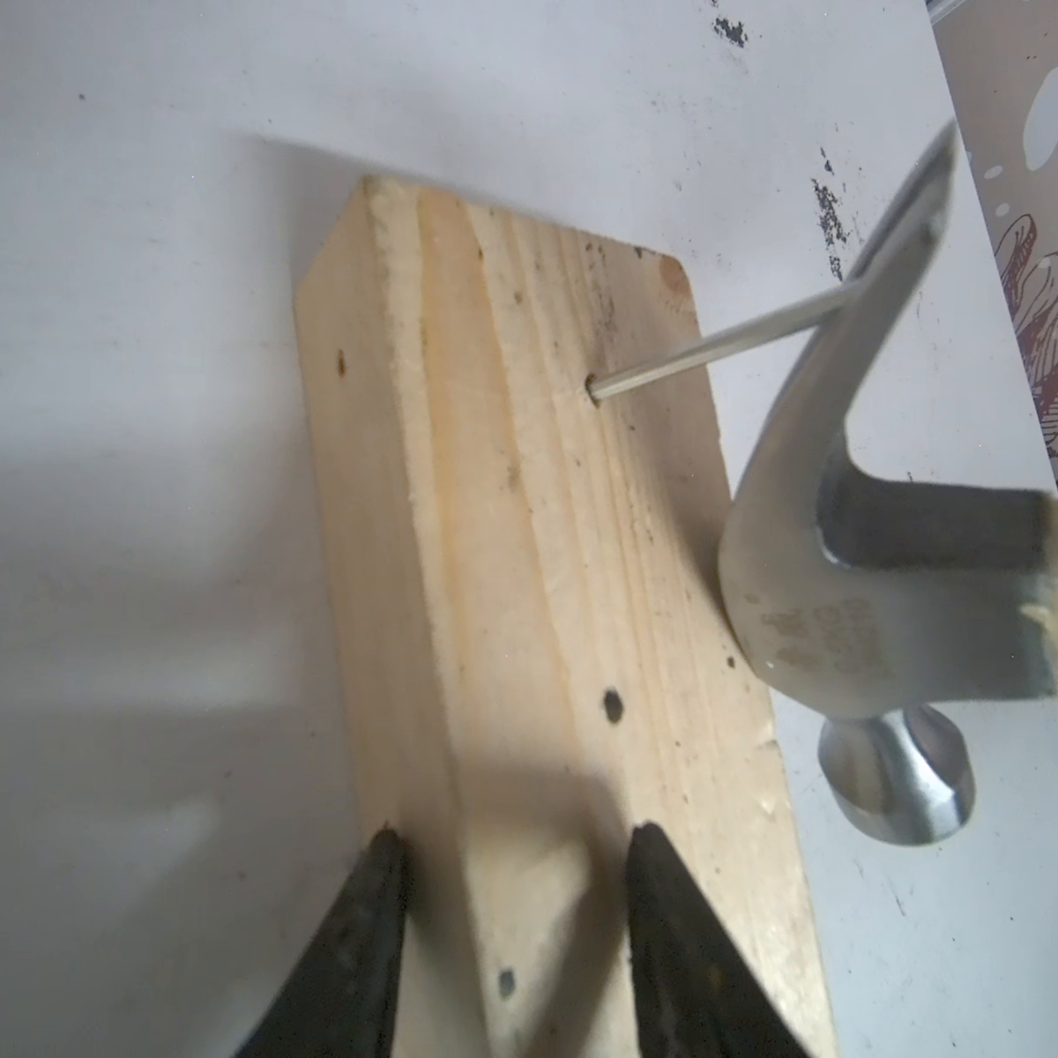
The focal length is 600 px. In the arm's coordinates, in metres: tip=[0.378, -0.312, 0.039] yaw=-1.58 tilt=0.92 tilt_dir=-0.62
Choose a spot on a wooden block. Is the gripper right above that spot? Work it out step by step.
Wooden block: pixel (560, 703)
Spot straight below the gripper: (513, 853)
Error right in the image: about 0.003 m
Error up in the image: about 0.022 m
Image right, in the arm's axes = (cos(yaw), sin(yaw)) = (cos(-1.58), sin(-1.58)) = (-0.009, -1.000)
Image up, in the arm's axes = (-sin(yaw), cos(yaw)) = (1.000, -0.009)
Move = error right * image right + error up * image up = 0.003 * (-0.009, -1.000) + 0.022 * (1.000, -0.009) = (0.022, -0.003) m
Target = tip + move = (0.378, -0.312) + (0.022, -0.003) = (0.400, -0.315) m
Distance to move = sqrt(0.022^2 + (-0.003)^2) = 0.022 m
Lined up (within 0.02 m)? 0.022 >= 0.02, so no
